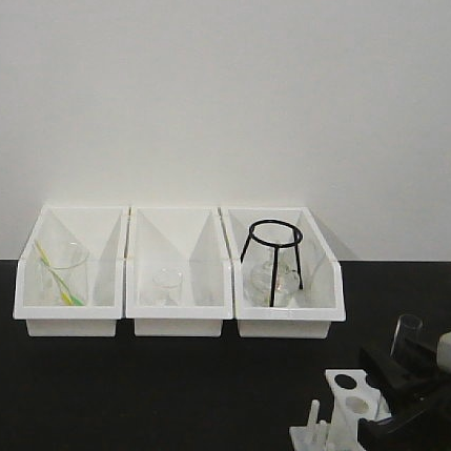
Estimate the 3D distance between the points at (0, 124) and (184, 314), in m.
0.432
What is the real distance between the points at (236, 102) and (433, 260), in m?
0.489
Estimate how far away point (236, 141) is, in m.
0.869
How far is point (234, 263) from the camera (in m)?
0.764
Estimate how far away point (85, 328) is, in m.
0.767
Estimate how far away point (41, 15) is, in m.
0.792
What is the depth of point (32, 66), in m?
0.822
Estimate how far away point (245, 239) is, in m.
0.924
